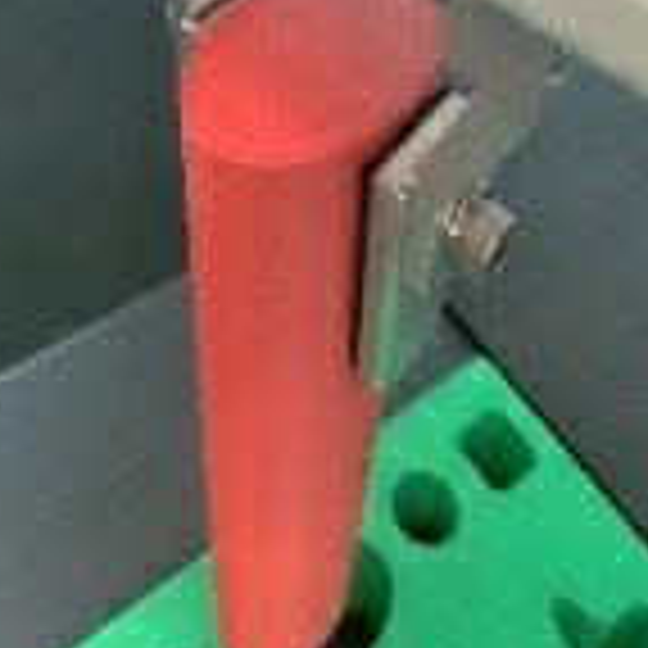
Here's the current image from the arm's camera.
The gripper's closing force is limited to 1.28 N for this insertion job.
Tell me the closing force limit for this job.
1.28 N
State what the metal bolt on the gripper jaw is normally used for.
It is used to fasten parts together.
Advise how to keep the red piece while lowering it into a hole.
Upright and aligned with the hole.
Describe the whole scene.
A metal gripper holds a long red piece with an oval top. Below it is a green board with holes of different shapes, set against dark grey surfaces.
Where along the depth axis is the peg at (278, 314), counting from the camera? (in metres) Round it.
The z-distance from the camera to the peg at (278, 314) is 0.12 metres.
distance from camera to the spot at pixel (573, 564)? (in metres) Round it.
The spot at pixel (573, 564) appears at a camera distance of 0.27 metres.
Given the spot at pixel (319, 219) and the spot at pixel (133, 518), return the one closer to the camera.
The spot at pixel (319, 219) and the spot at pixel (133, 518) differ in depth, and the closer of them is the spot at pixel (319, 219).
